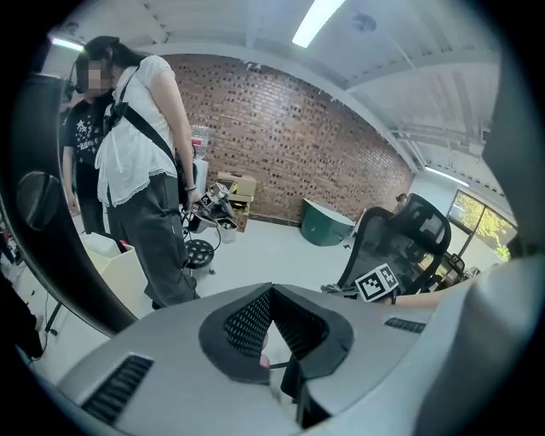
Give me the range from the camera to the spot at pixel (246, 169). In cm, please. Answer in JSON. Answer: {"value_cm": 173.3}
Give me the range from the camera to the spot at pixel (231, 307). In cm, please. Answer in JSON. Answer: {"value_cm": 6.5}
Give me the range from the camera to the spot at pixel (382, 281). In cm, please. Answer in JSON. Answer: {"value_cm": 24.1}
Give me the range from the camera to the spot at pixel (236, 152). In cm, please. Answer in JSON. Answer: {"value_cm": 160.7}
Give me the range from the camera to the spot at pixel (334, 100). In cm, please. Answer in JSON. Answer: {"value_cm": 149.0}
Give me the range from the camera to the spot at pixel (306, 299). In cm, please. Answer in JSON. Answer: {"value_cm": 7.6}
